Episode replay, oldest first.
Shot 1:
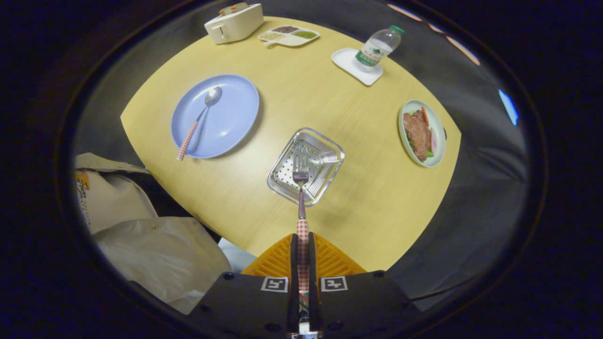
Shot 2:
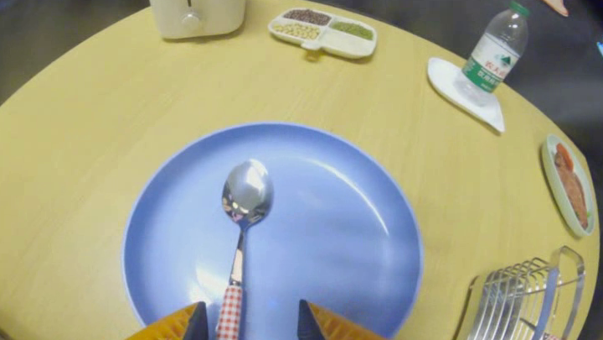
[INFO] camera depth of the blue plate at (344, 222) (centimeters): 21
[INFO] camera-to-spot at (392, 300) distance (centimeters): 16
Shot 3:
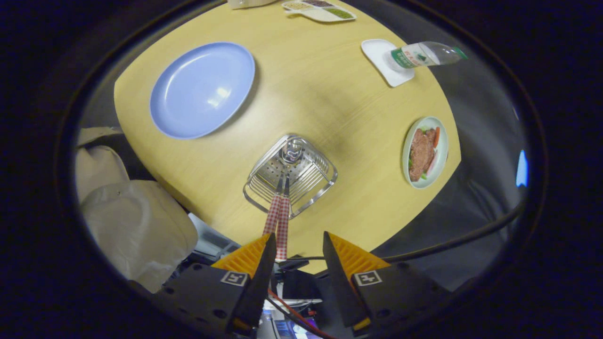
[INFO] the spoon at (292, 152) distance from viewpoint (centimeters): 25
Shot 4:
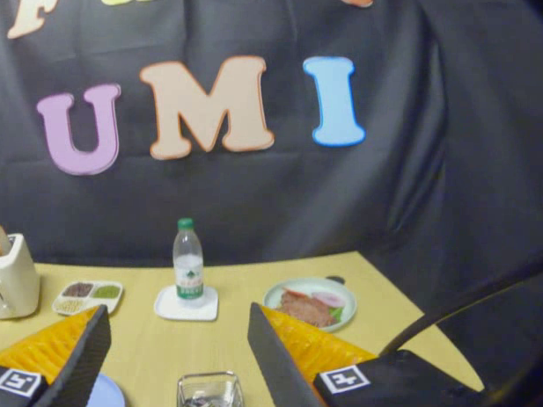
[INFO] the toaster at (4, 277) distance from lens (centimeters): 39
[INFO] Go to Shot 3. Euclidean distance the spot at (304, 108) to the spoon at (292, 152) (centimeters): 9
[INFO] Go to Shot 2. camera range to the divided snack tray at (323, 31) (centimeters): 37
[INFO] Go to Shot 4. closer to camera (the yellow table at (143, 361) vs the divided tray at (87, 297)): yellow table
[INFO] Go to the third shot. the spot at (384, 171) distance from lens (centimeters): 31
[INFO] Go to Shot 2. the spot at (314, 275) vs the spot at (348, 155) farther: spot at (348, 155)
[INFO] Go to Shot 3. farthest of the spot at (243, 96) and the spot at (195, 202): spot at (195, 202)
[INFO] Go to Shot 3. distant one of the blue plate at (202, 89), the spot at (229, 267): blue plate at (202, 89)
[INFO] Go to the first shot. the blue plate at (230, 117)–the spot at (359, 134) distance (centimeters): 28
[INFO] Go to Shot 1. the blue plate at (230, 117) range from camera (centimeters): 27
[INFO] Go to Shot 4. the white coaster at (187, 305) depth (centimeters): 57
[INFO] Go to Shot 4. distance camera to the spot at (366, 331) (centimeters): 50
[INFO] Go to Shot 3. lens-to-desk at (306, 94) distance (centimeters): 23
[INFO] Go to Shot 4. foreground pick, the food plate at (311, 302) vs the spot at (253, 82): food plate at (311, 302)
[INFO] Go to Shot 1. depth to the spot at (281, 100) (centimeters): 29
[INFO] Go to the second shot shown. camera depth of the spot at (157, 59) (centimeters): 32
